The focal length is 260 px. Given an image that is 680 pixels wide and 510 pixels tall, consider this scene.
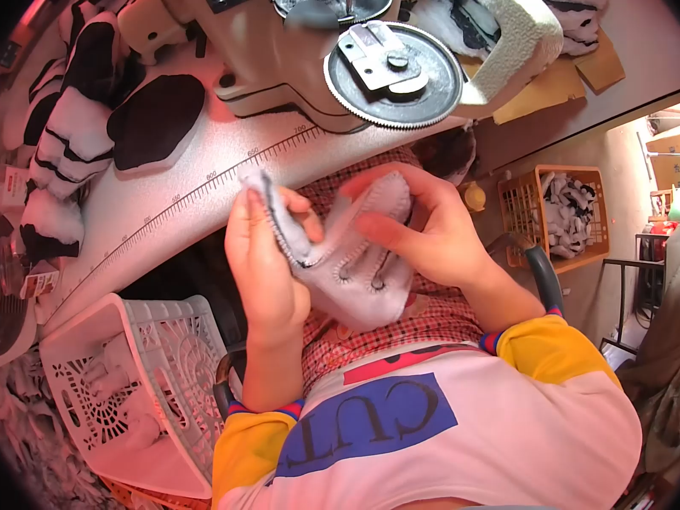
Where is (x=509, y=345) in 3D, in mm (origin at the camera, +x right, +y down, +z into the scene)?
(192, 105, 240)

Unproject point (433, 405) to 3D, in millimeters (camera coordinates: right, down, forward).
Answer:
(76, 125, 180)

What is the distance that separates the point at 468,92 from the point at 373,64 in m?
0.05

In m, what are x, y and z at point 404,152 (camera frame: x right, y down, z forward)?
(0.103, -0.166, 0.393)

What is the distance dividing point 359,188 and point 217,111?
0.609 feet

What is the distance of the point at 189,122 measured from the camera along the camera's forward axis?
0.21 metres

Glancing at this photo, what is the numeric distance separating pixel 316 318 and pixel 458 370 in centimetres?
23.8

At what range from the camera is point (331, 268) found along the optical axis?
0.20 m

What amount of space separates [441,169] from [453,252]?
78.0 centimetres

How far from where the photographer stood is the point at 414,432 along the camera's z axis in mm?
175

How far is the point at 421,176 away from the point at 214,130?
213mm

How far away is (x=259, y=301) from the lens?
179 mm

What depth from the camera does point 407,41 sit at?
86 millimetres

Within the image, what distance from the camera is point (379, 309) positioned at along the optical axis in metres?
0.21

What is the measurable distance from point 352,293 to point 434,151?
29.80 inches

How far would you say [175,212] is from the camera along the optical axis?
23.8 cm

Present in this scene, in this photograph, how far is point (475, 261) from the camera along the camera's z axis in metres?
0.18

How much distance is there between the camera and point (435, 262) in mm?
172
